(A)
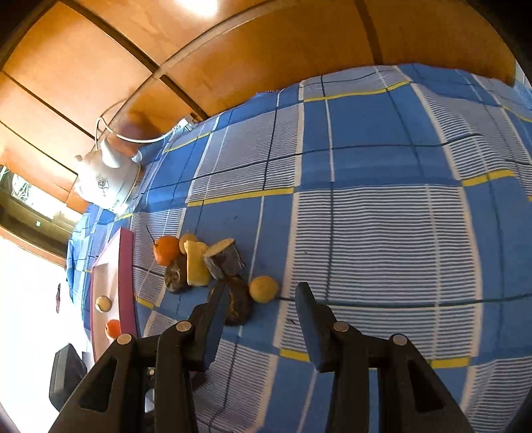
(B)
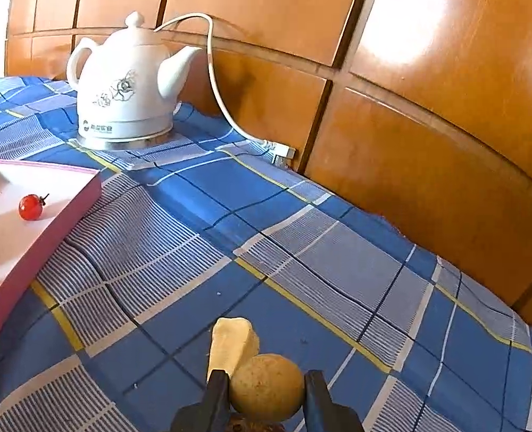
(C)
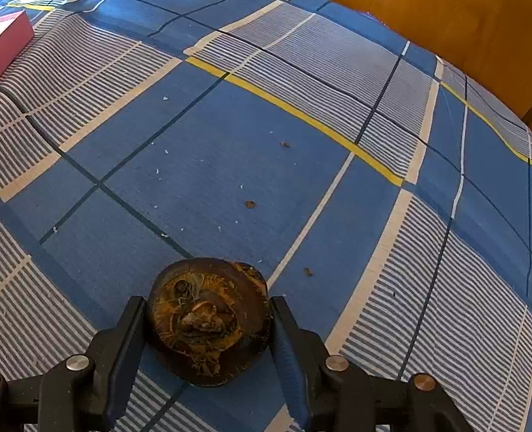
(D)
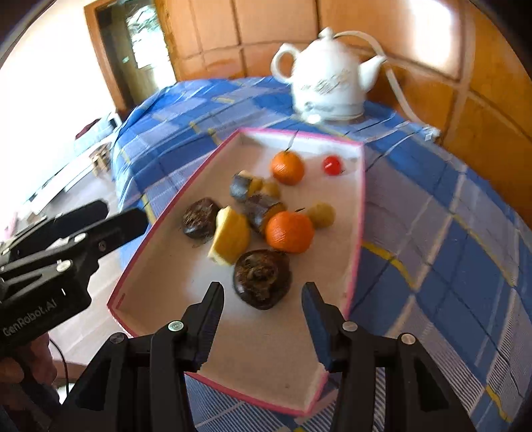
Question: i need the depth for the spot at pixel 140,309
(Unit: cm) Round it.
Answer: Approx. 16 cm

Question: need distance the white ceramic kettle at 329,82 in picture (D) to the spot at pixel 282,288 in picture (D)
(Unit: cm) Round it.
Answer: Approx. 34 cm

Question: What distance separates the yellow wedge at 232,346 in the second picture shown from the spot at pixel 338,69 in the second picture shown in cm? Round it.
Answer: Approx. 39 cm

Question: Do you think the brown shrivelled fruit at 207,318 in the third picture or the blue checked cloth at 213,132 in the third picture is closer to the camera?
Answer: The brown shrivelled fruit

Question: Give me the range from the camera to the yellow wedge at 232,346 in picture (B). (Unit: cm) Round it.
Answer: Approx. 18 cm

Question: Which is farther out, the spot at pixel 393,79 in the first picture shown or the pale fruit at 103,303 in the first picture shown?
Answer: The pale fruit at 103,303 in the first picture shown

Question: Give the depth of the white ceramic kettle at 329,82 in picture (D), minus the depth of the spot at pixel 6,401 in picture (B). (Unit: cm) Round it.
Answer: 17 cm

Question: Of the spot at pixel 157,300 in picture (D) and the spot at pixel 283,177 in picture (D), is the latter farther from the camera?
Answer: Yep

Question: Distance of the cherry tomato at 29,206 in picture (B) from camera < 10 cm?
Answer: Nope

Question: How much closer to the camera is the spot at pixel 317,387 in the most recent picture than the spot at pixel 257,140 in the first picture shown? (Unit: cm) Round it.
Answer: 18 cm

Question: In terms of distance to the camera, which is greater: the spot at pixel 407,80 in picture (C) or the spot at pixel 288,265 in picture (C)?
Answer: The spot at pixel 407,80 in picture (C)

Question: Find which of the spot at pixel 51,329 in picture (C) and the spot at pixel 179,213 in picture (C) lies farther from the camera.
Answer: The spot at pixel 179,213 in picture (C)

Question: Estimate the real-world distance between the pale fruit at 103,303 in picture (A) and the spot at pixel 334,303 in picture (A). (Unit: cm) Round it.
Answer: Approx. 40 cm

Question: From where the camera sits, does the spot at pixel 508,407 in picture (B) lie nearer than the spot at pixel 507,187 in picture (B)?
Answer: Yep

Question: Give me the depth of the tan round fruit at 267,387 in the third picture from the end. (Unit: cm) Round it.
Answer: Approx. 10 cm

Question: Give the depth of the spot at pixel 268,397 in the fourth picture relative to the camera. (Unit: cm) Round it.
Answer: Approx. 10 cm

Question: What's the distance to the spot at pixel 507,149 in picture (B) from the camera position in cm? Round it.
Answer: Approx. 32 cm

